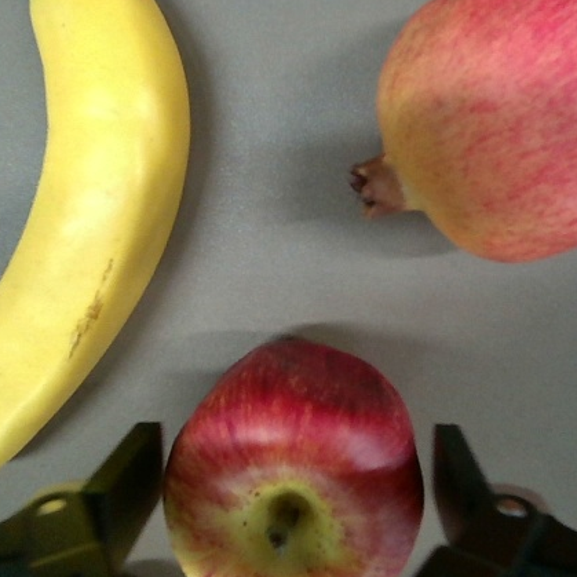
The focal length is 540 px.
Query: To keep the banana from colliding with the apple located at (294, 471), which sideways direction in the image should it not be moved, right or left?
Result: right
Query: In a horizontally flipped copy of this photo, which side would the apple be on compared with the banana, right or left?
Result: left
